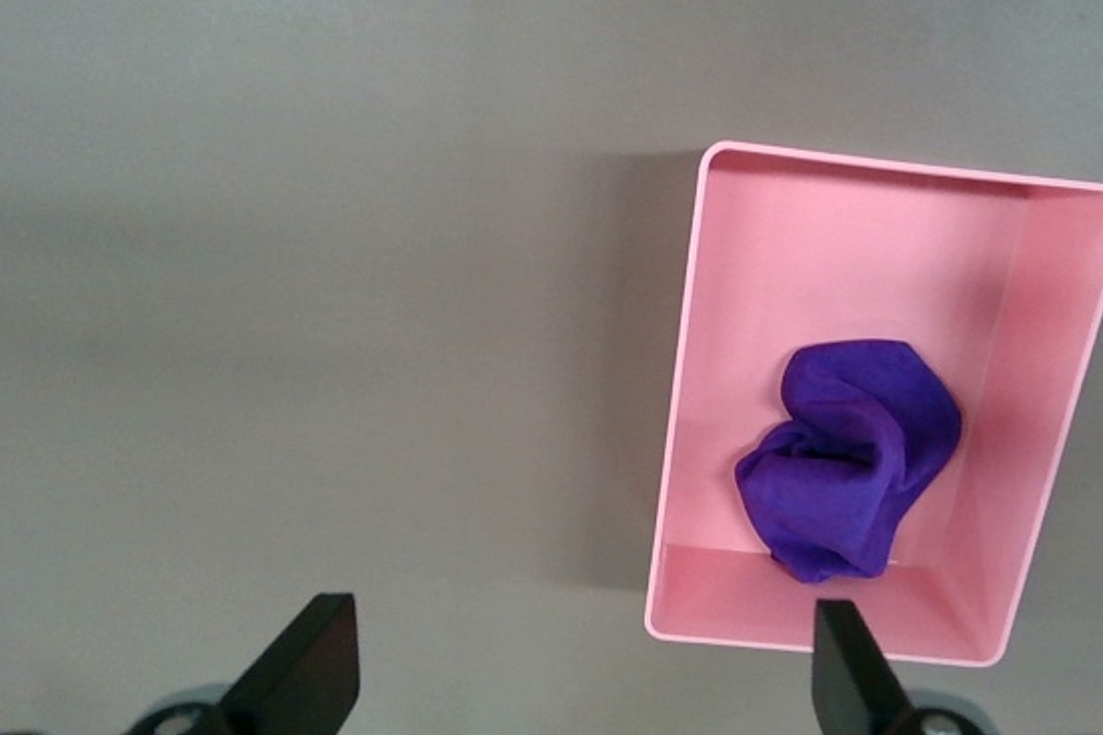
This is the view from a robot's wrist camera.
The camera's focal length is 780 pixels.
depth at the cloth at [849, 461] (millimetres) = 541
the cloth at [849, 461] max extent (millimetres) = 186
estimated width of the cloth at [849, 461] (millimetres) = 119
